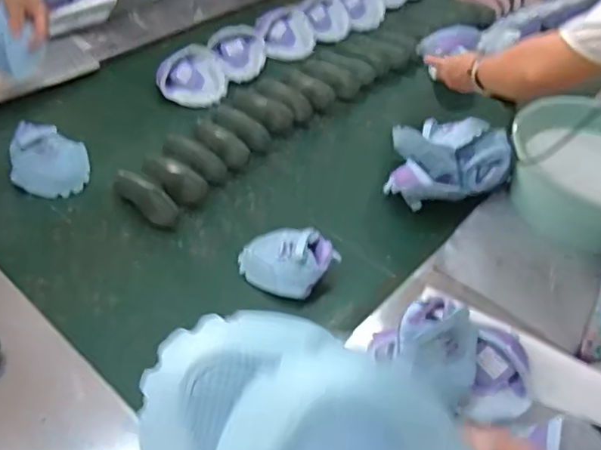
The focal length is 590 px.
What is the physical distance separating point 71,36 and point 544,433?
1125 mm

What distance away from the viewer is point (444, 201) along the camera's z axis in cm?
107.5

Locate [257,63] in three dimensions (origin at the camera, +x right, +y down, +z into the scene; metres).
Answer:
(-0.095, -0.349, 1.276)

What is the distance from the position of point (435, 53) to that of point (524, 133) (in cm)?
26.6

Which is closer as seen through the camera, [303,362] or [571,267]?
[303,362]

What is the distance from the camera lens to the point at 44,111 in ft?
3.720

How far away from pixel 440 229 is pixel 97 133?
66.9 centimetres

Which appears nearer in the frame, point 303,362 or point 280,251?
point 303,362

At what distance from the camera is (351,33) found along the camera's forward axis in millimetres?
1457

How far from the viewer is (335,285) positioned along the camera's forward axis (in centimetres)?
92.2

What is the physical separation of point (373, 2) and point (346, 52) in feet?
0.771

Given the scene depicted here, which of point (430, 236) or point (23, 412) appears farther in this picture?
point (430, 236)

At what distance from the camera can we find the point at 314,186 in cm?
108.3

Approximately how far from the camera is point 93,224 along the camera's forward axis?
0.939 m

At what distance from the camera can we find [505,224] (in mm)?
1024

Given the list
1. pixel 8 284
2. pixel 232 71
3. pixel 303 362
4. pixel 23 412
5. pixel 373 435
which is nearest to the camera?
pixel 373 435

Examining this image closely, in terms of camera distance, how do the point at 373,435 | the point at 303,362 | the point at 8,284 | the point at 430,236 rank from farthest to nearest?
the point at 430,236 > the point at 8,284 > the point at 303,362 > the point at 373,435

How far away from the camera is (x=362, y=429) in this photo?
0.759 feet

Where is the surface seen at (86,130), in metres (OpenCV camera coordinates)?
(-0.416, -0.184, 1.124)

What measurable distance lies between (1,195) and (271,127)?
0.492 meters

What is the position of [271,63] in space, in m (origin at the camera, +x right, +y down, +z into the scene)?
(-0.066, -0.351, 1.293)

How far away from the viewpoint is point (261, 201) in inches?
40.48

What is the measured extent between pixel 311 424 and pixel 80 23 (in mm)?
1175
